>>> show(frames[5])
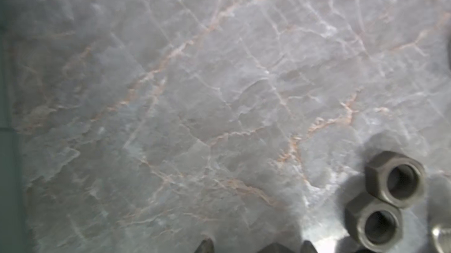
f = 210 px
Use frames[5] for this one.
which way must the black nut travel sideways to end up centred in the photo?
left
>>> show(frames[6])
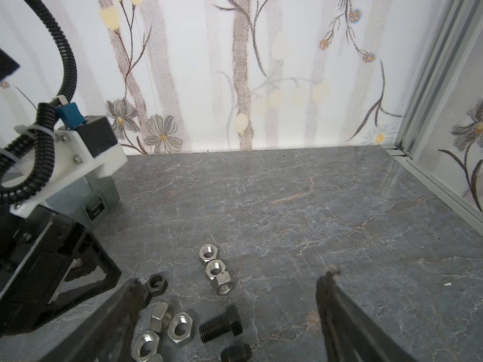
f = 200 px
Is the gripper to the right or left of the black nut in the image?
right
